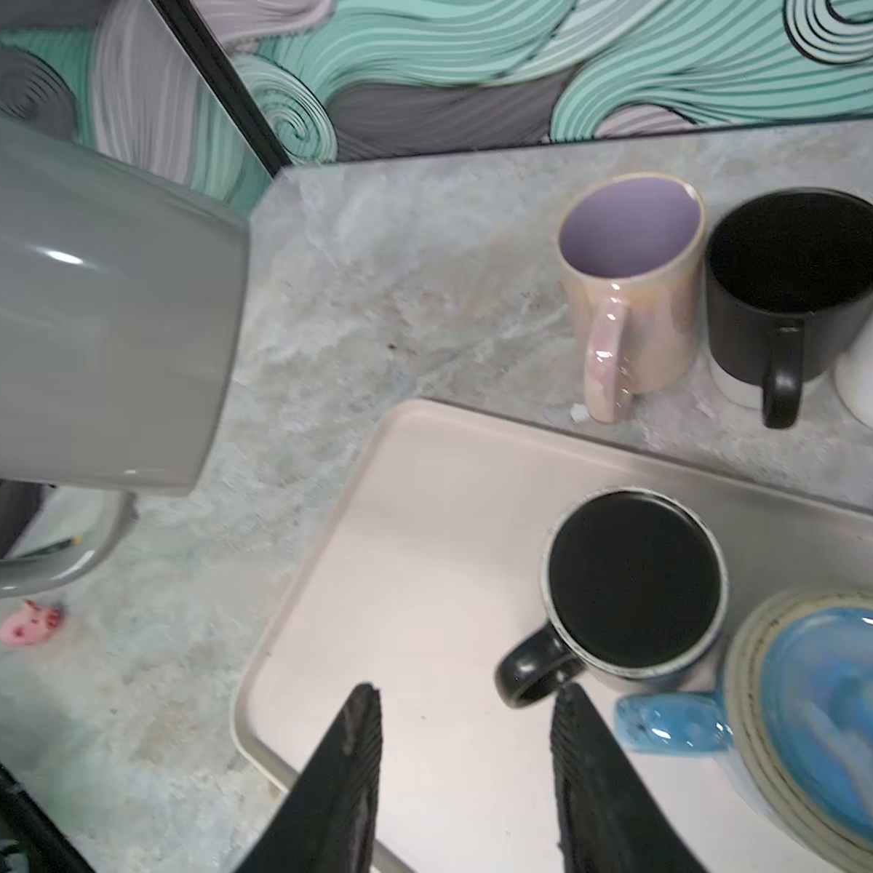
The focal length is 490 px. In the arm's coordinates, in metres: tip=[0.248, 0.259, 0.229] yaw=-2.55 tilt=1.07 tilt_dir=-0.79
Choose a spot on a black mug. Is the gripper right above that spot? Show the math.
Black mug: at (634, 580)
Where the gripper would land: (591, 755)
Error right in the picture ~ 0.037 m
Error up in the picture ~ 0.059 m
Picture right, in the arm's axes = (cos(yaw), sin(yaw)) = (cos(-2.55), sin(-2.55)) = (-0.830, -0.558)
Picture up, in the arm's axes = (-sin(yaw), cos(yaw)) = (0.558, -0.830)
Move = error right * picture right + error up * picture up = 0.037 * (-0.830, -0.558) + 0.059 * (0.558, -0.830) = (0.002, -0.070) m
Target = tip + move = (0.248, 0.259) + (0.002, -0.070) = (0.250, 0.189) m
Length of the move = sqrt(0.002**2 + (-0.070)**2) = 0.070 m
Lined up (within 0.02 m)? 0.070 >= 0.02, so no
